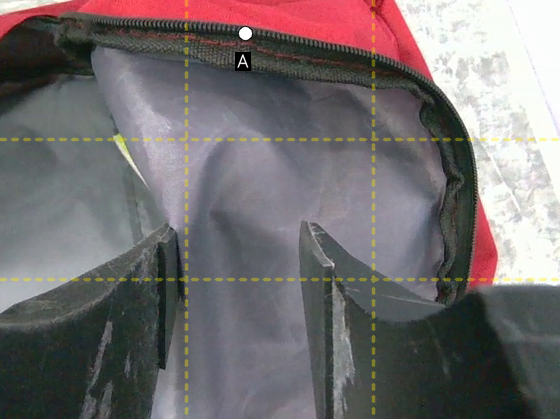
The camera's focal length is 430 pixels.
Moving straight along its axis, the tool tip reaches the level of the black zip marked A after 54 mm.
